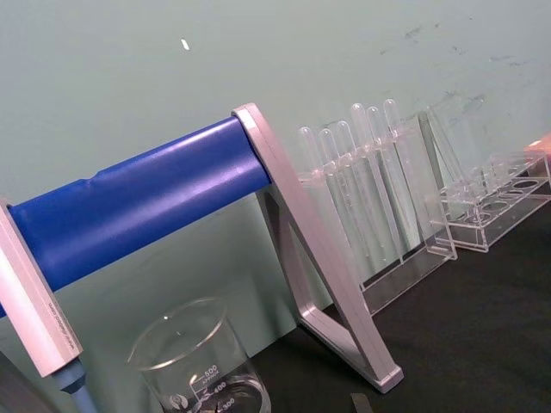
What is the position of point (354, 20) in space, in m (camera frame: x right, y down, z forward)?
(0.107, -0.252, 0.468)

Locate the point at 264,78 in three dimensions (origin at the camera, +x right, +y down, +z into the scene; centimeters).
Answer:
(-1.5, -15.6, 43.2)

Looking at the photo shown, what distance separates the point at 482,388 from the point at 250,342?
0.870ft

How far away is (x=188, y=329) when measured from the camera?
0.341 m

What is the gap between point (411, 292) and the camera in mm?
427

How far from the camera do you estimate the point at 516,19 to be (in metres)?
0.574

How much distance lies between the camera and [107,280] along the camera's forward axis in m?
0.369

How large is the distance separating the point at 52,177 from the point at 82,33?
155 millimetres

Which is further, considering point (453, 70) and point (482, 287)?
point (453, 70)

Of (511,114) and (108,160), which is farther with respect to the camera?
(511,114)

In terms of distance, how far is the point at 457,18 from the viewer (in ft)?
1.750

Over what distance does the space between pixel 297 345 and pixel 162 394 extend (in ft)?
0.571

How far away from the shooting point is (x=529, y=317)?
1.118ft

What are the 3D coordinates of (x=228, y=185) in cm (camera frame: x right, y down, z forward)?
(-4.0, -1.3, 28.0)

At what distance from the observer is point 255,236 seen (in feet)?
1.362

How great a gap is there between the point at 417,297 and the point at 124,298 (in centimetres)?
34.7

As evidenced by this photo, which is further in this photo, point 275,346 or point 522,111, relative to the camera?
point 522,111

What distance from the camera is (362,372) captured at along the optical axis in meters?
0.337

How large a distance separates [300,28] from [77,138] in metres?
0.304

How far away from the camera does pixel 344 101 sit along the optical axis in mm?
475

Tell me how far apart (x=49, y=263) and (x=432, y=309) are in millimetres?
381
